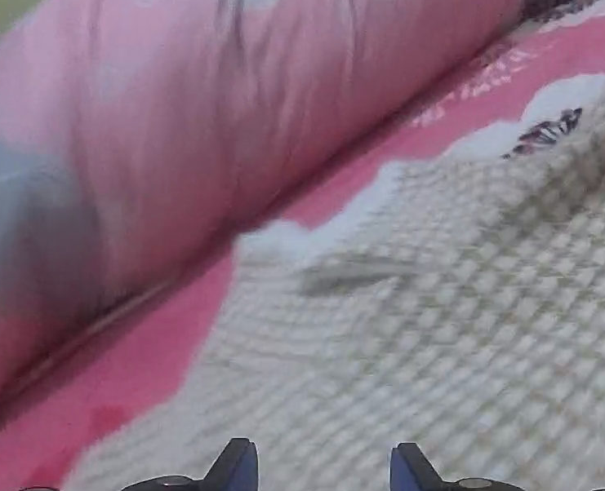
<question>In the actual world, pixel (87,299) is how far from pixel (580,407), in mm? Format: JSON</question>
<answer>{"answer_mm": 433}</answer>
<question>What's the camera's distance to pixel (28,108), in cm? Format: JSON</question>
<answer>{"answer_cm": 45.2}</answer>
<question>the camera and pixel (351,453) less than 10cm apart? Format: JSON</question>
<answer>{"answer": false}</answer>
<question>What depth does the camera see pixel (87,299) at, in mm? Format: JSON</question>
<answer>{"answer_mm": 509}</answer>
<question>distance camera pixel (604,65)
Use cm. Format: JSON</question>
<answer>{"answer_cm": 43.6}</answer>
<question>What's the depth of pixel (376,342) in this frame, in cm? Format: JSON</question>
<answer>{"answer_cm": 26.3}</answer>
